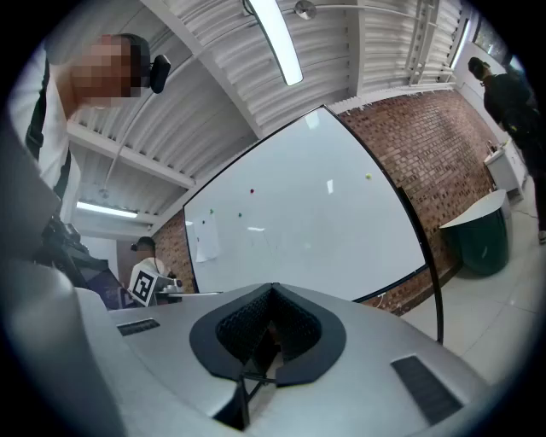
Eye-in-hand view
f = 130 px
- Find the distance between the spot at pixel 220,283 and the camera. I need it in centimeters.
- 64.7 cm
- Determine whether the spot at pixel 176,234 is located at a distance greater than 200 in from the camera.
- no
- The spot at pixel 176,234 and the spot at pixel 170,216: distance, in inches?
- 22.0 in
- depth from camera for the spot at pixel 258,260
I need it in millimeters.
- 573 mm
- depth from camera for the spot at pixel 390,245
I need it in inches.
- 14.4 in
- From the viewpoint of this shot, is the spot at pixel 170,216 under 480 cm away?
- yes
